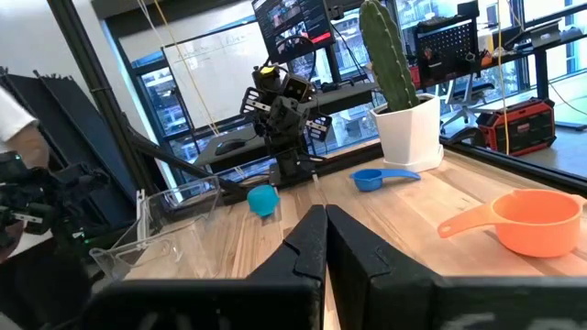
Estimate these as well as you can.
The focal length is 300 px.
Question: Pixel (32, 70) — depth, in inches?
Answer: Around 110.8 in.

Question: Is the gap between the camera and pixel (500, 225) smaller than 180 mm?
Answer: no

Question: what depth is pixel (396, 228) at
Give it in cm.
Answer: Looks like 45.3 cm.

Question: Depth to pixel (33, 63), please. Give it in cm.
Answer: Approximately 280.6 cm.

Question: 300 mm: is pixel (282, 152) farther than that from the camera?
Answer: yes

